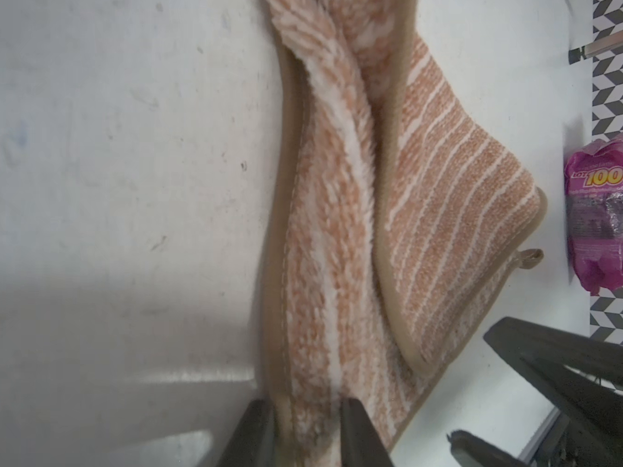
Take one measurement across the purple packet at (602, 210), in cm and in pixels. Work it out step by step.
True size ≈ 15.4 cm
Edge pixels: (602, 140), (602, 288)
Size in pixels = 288 - 140 = 148 px
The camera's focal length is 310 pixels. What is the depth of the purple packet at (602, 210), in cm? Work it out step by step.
Distance = focal length × true size / size in pixels = 310 × 15.4 / 148 = 32.3 cm
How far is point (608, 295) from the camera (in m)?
0.47
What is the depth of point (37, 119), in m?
0.06
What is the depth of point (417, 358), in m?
0.13
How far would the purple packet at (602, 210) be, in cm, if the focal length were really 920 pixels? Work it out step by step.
Distance = focal length × true size / size in pixels = 920 × 15.4 / 148 = 95.7 cm
